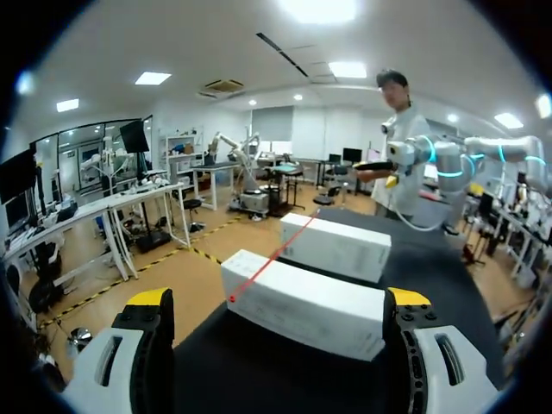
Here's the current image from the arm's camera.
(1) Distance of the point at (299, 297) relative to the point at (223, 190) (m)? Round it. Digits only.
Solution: 4.5
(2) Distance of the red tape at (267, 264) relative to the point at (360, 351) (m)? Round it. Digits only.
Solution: 0.2
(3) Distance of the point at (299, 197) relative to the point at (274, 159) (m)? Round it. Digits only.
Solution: 2.1
